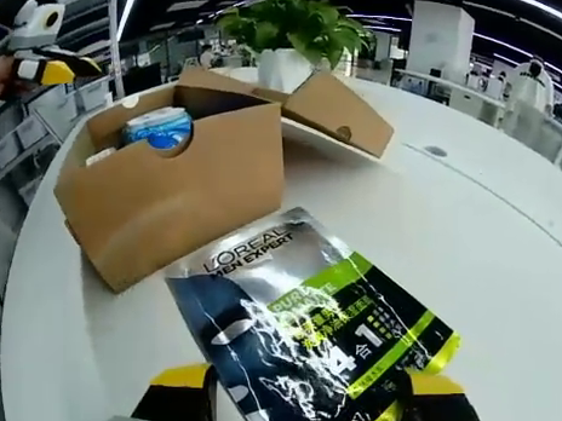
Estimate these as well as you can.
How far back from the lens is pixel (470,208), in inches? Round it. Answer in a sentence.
From where the picture was taken, pixel (470,208) is about 9 inches away.
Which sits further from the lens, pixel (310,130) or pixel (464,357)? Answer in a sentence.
As for pixel (464,357) and pixel (310,130), the farther away is pixel (310,130).
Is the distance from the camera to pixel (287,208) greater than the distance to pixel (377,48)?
no
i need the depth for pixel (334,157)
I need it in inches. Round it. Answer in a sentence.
The distance from the camera to pixel (334,157) comes out to 12 inches.
